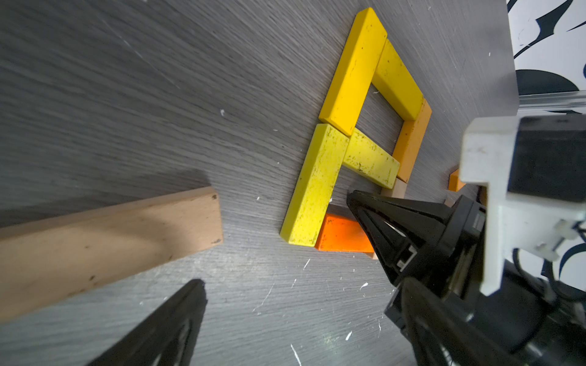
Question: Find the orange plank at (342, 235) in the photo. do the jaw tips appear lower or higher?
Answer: lower

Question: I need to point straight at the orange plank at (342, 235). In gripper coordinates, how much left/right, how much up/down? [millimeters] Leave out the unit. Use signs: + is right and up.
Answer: +41, -41

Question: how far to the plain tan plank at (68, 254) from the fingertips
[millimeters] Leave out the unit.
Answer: 96

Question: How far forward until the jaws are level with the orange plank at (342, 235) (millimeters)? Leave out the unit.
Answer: 80

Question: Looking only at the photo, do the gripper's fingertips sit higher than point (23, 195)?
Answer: no

